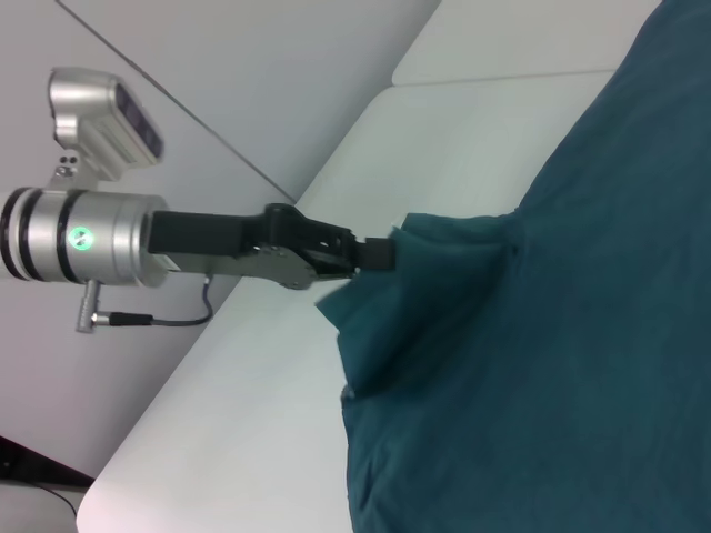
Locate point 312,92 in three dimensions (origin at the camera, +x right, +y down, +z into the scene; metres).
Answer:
(-0.059, -0.212, 0.808)

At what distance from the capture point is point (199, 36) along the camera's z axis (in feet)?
2.41

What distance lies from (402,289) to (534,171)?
14.7 cm

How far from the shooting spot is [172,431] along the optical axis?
677mm

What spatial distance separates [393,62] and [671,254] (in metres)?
0.55

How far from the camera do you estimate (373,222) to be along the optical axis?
635mm

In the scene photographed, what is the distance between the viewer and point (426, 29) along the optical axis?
2.656 feet

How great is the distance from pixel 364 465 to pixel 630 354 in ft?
0.61

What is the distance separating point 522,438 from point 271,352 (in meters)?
0.31

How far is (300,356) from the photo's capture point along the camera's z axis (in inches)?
23.19

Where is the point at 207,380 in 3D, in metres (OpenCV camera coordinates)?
(-0.158, 0.113, 0.688)

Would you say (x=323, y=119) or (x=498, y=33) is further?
(x=323, y=119)

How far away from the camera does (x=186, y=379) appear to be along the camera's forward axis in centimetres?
72.4

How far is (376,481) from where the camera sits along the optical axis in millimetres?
430

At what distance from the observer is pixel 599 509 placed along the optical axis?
325mm

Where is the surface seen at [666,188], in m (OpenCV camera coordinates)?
(0.179, -0.048, 0.400)

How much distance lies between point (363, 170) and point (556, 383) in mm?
389

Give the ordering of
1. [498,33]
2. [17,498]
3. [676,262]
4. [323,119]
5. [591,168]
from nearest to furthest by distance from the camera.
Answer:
1. [676,262]
2. [591,168]
3. [498,33]
4. [323,119]
5. [17,498]

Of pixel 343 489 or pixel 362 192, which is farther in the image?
pixel 362 192

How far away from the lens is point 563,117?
52.4 centimetres

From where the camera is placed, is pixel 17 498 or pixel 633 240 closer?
pixel 633 240

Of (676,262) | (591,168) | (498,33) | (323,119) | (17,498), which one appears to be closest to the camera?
(676,262)

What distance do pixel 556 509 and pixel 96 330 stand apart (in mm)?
567
